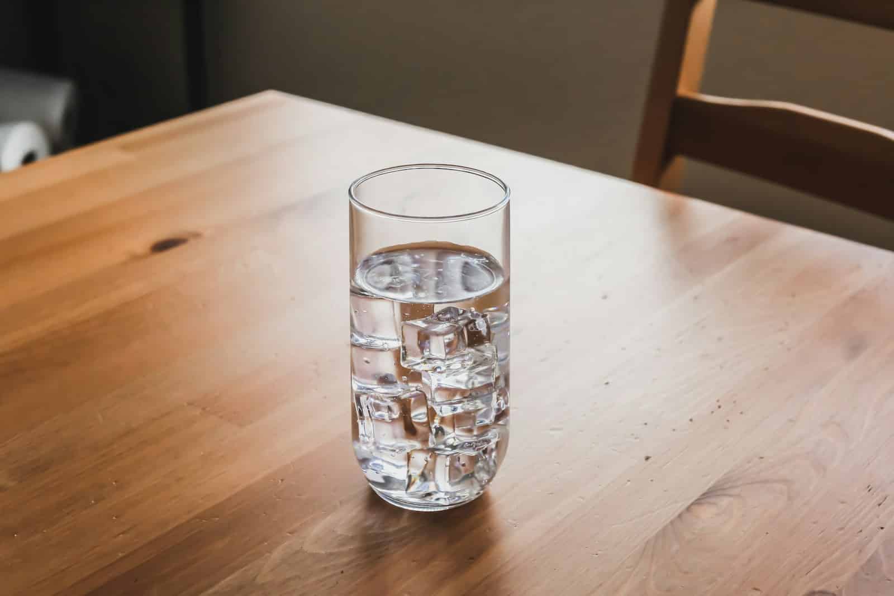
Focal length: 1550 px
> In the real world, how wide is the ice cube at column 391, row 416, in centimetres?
3.0 cm
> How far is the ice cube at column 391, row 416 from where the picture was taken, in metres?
0.661 m
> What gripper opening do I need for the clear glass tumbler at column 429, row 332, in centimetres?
6.6 cm
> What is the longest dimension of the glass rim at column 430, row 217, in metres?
0.068 m
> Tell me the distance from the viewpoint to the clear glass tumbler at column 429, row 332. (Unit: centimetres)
64.7 cm
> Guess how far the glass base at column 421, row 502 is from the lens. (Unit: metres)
0.678 m
